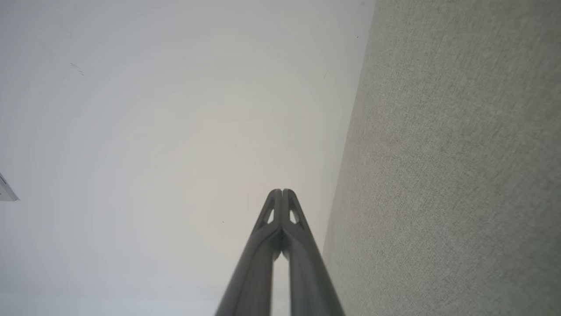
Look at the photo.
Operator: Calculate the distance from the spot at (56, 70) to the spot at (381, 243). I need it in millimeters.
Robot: approximately 681 mm
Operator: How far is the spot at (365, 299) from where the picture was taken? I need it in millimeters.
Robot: approximately 291 mm
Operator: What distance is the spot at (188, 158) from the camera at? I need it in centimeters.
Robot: approximately 56.3 cm
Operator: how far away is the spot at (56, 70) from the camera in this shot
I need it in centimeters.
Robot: approximately 43.3 cm
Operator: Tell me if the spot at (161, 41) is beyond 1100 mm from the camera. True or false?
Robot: false
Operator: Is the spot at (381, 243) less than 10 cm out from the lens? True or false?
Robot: false
